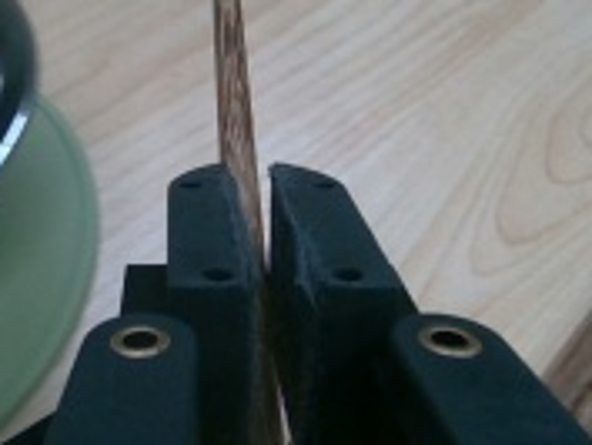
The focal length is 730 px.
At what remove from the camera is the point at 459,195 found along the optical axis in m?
0.21

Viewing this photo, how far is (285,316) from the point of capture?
9.1 cm

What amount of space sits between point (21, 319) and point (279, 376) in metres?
0.09

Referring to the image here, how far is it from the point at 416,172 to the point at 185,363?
15.6 cm

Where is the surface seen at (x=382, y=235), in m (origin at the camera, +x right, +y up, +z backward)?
(0.022, -0.003, -0.199)

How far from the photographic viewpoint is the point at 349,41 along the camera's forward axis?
9.83 inches

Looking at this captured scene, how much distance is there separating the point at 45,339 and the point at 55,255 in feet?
0.07

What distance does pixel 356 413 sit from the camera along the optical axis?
0.273ft

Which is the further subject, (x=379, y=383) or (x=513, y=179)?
(x=513, y=179)

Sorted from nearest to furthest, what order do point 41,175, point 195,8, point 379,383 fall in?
point 379,383 < point 41,175 < point 195,8

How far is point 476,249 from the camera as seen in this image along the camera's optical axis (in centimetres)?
20.2

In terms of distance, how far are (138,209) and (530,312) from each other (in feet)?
0.34

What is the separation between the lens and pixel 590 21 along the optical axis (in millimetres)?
276

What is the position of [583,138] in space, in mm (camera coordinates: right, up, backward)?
(85, 26, -235)

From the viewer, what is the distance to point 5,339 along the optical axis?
15.8cm

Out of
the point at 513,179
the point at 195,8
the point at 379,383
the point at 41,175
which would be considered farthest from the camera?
the point at 195,8

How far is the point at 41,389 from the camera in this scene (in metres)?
0.16

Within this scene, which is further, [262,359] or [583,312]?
[583,312]

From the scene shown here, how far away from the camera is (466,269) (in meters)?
0.20

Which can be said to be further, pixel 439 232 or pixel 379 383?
pixel 439 232

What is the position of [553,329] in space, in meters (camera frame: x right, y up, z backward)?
(0.061, -0.026, -0.190)

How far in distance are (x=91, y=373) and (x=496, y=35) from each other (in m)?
0.23
